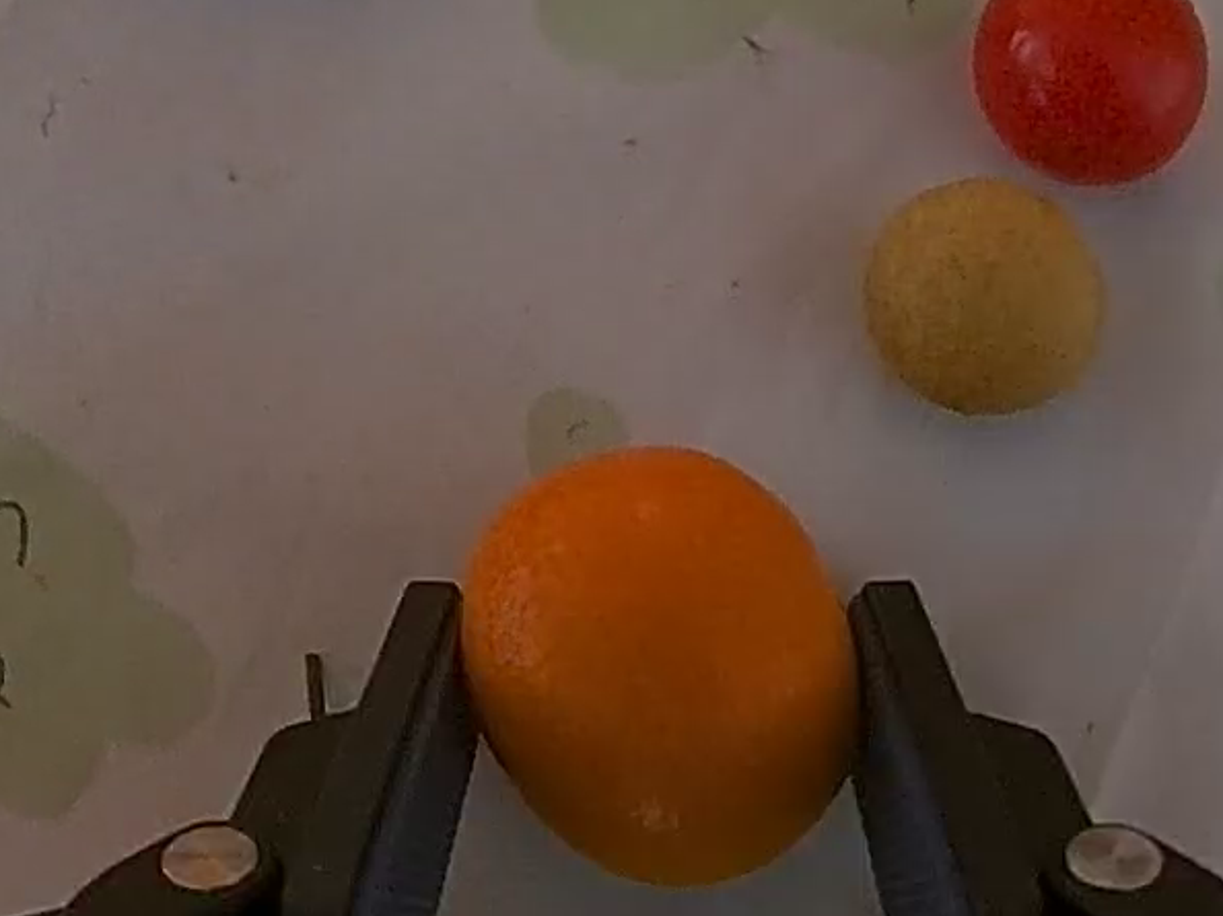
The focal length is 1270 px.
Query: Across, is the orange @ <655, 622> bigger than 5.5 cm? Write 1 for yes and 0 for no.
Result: 0
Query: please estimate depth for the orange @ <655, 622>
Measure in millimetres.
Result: 101 mm
